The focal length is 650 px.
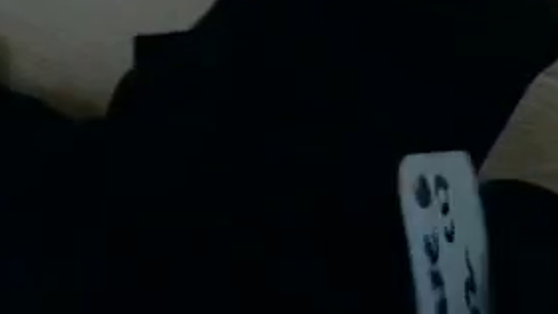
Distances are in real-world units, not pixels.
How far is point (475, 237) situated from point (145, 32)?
6.8 centimetres

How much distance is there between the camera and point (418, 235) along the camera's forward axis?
0.097 meters

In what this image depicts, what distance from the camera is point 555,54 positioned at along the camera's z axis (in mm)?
109

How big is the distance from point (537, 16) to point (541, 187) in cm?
3.0

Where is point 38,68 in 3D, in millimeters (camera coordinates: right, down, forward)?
(-46, -17, 122)

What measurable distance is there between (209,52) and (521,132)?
0.057 m

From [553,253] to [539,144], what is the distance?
0.027m

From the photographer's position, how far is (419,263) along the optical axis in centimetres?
9.6

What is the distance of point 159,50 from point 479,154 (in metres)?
0.059

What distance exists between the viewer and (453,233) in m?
0.097

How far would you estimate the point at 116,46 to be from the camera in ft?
0.391

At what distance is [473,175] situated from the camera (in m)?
0.100

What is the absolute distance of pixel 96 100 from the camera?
0.400 ft

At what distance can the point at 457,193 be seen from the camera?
0.098 meters

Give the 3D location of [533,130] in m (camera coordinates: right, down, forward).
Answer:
(0.045, -0.005, 0.114)

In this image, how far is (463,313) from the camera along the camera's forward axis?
97 mm

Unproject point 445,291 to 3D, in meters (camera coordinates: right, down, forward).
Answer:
(0.025, 0.020, 0.097)
